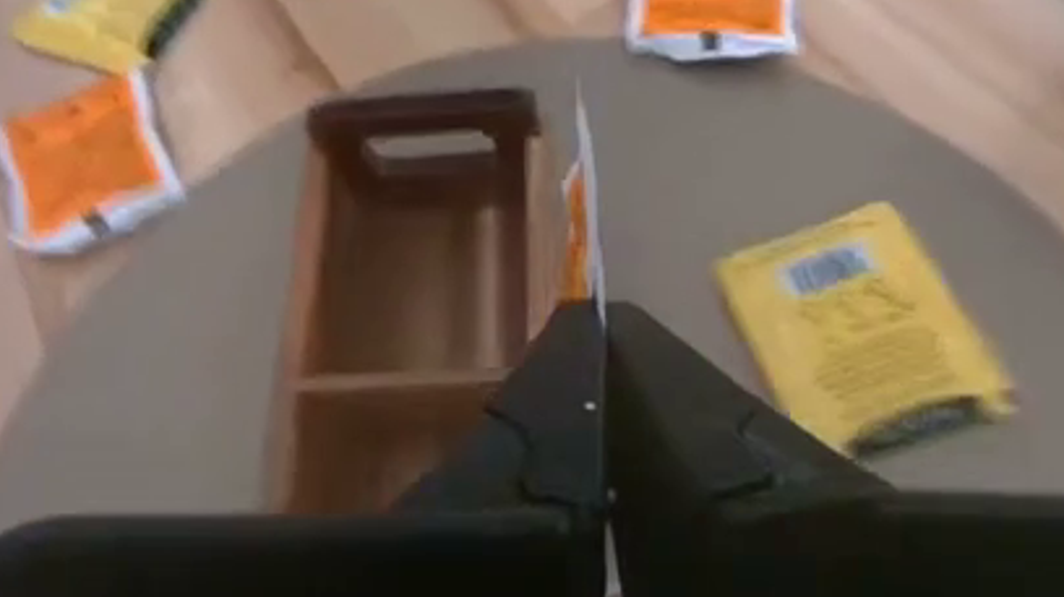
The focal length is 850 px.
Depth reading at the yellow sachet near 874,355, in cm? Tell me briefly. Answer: About 25.6 cm.
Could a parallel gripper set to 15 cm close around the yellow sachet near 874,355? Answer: Yes
